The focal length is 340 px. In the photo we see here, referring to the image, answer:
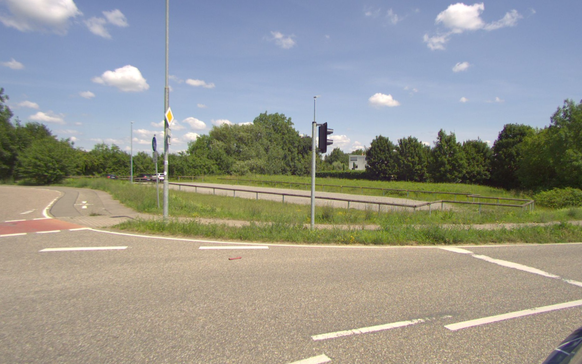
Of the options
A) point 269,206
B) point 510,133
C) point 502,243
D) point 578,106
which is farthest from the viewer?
point 510,133

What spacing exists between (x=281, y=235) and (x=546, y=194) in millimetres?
33696

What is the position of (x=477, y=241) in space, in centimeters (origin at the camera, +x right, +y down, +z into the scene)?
(489, 149, 876)

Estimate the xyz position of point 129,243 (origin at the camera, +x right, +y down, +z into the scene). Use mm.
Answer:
(-3518, 1289, 7373)

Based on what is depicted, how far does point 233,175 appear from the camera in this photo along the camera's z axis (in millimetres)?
67357

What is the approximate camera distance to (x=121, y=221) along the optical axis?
9761mm

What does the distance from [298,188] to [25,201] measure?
34504 mm

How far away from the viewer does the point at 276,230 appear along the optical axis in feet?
28.3

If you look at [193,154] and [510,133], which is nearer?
[510,133]

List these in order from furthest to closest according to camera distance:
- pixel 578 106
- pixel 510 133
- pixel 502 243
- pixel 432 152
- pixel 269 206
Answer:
pixel 432 152 → pixel 510 133 → pixel 578 106 → pixel 269 206 → pixel 502 243

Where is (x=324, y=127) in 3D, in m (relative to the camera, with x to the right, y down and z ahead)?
(0.91, -1.42, 9.06)

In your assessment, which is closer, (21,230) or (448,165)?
(21,230)

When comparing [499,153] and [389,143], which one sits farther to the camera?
[389,143]

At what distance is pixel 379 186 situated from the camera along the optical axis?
46498 mm

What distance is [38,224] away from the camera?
9.87 m

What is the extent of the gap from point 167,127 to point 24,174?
29336 mm

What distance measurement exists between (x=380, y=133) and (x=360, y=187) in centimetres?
3517

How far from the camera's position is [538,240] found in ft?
30.2

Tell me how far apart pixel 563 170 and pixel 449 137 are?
26.8 m

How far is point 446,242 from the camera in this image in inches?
336

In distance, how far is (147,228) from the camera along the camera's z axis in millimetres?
9056

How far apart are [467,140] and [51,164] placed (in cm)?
6692

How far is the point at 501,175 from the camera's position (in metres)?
54.7
